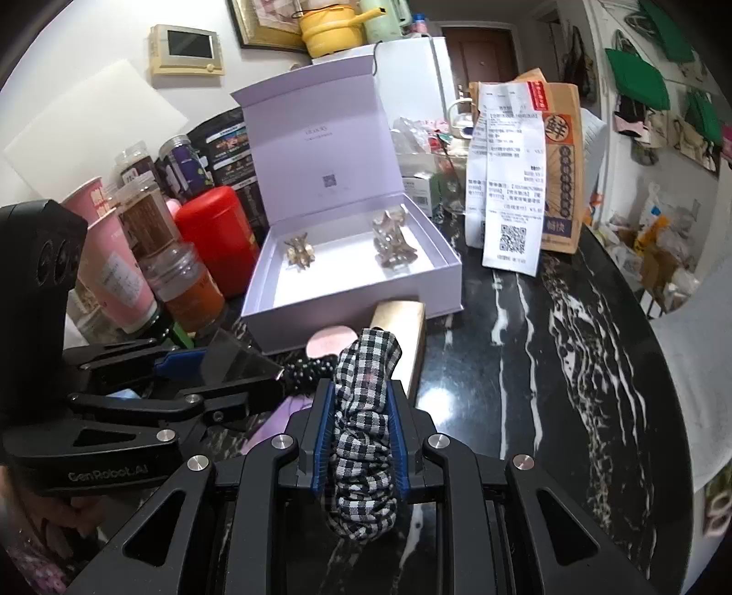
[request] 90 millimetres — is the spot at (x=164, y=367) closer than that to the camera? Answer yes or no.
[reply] No.
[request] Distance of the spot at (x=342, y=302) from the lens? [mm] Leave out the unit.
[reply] 265
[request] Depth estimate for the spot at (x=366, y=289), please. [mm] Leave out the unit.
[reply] 258
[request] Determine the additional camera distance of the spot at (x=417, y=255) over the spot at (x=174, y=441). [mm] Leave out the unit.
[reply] 306
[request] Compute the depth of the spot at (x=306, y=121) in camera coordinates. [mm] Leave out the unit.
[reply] 368
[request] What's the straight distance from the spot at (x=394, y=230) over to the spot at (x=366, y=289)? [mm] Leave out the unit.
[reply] 111
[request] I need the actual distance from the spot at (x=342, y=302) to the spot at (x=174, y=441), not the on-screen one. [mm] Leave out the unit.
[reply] 206
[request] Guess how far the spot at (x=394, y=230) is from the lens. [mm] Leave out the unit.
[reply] 330
